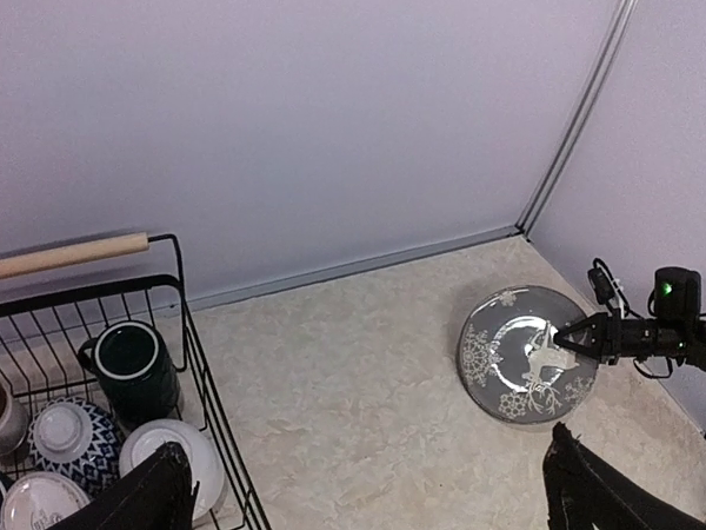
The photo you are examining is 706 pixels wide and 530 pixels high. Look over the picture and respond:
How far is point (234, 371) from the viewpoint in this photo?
0.50 m

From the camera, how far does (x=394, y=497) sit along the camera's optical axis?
1.390 feet

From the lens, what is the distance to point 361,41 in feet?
1.44

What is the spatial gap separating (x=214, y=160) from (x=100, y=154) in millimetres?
134

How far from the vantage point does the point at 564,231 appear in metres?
0.87

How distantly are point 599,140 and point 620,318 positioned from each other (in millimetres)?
443

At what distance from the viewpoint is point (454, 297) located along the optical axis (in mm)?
695

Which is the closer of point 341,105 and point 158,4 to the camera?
point 158,4

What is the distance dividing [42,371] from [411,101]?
58.8 centimetres

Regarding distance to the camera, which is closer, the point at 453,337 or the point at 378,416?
the point at 378,416

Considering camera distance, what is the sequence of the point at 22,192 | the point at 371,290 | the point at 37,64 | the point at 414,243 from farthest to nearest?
the point at 414,243 → the point at 371,290 → the point at 22,192 → the point at 37,64

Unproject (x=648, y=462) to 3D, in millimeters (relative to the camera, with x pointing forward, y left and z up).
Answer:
(497, -473, -319)

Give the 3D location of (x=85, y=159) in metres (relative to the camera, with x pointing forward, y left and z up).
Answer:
(0.365, 0.281, 0.109)

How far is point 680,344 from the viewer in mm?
436

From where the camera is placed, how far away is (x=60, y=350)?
455 millimetres

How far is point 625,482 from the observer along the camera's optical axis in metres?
0.06

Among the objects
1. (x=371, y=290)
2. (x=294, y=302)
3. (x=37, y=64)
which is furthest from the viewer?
(x=371, y=290)

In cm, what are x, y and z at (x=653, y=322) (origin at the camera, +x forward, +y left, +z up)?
(47.0, -41.7, -8.1)

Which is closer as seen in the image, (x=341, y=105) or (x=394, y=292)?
(x=341, y=105)

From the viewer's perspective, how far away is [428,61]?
1.654ft

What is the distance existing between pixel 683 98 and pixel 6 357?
1174mm

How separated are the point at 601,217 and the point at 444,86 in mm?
487

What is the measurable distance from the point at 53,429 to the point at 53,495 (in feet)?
0.37
